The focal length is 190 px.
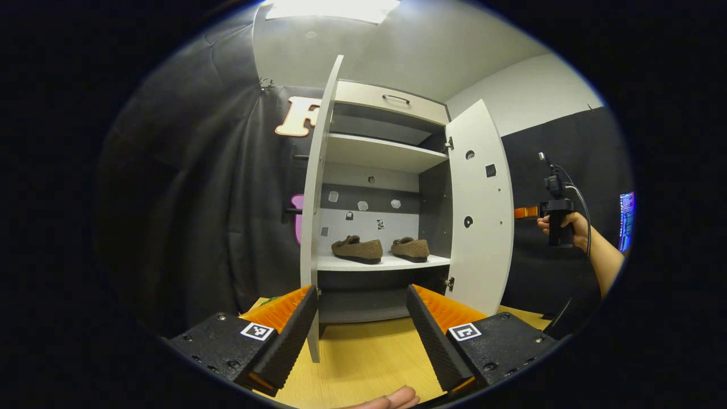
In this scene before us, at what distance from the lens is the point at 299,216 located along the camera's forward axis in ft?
2.59

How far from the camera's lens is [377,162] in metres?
0.76

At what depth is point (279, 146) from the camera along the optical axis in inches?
30.34

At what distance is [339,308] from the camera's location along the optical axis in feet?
1.67

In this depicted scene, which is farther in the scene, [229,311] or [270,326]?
[229,311]

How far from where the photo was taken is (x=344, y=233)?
2.495ft

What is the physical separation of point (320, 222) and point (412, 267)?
42.4 centimetres

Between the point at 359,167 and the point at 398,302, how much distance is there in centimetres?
66.8

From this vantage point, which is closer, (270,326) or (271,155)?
(270,326)

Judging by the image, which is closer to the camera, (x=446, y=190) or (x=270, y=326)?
(x=270, y=326)

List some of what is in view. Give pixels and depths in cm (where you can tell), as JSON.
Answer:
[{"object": "pale wooden tabletop", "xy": [369, 351]}, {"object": "handle", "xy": [395, 99], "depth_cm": 58.1}, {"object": "white shoe cabinet", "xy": [380, 263], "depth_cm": 55.0}]

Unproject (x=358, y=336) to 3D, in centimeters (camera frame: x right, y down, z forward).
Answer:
(-1.8, 50.9, 48.1)

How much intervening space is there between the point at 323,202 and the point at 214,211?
47.7cm

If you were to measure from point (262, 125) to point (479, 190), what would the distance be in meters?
1.02

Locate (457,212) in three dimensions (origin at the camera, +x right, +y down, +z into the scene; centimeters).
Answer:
(32.0, 1.9, 55.7)

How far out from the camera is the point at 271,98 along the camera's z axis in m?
0.77

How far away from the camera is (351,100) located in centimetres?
54.6

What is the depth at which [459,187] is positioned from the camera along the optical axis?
55.3 cm
